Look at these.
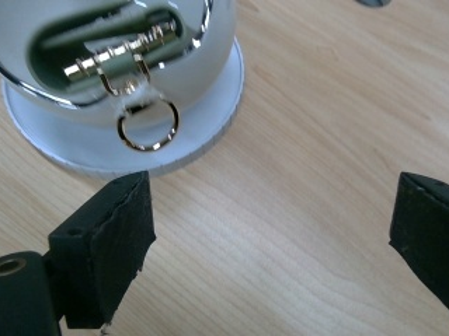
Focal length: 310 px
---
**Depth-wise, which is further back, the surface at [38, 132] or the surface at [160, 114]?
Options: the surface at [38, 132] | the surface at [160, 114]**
the surface at [38, 132]

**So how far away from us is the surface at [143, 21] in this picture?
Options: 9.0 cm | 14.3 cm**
14.3 cm

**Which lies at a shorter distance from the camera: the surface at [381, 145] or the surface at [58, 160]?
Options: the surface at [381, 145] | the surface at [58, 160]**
the surface at [58, 160]

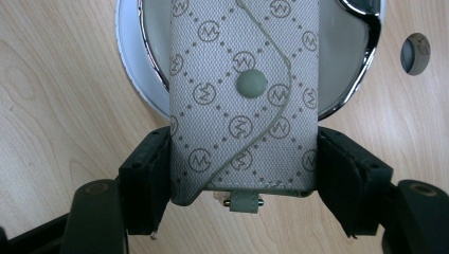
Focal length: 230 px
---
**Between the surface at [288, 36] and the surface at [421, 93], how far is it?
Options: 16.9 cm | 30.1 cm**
30.1 cm

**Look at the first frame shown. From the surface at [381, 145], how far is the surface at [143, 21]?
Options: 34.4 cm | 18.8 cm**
18.8 cm

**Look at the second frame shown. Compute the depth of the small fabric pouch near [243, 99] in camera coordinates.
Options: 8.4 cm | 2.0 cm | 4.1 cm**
8.4 cm

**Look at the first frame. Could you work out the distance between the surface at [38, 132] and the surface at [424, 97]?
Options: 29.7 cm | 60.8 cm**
29.7 cm

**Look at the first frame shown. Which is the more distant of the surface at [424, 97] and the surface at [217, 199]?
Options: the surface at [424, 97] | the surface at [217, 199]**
the surface at [424, 97]

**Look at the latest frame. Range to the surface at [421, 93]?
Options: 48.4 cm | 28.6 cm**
28.6 cm

